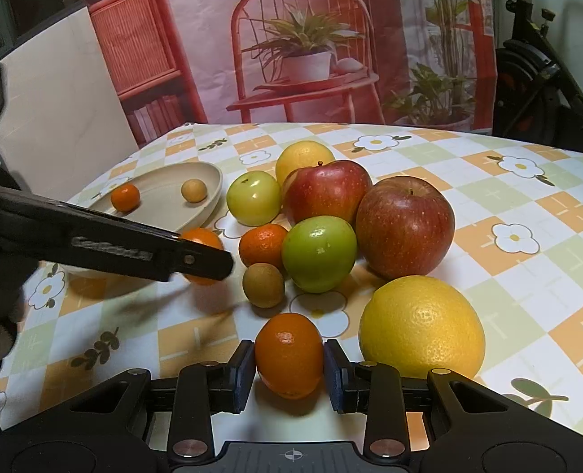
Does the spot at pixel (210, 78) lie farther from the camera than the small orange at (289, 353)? Yes
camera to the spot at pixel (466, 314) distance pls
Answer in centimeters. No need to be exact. ~12 centimeters
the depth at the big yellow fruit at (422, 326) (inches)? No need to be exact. ~5 inches
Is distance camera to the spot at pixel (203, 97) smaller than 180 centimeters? Yes
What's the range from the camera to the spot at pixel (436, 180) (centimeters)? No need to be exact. ~30 centimeters
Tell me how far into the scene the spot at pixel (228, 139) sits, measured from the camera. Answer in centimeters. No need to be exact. ~51 centimeters
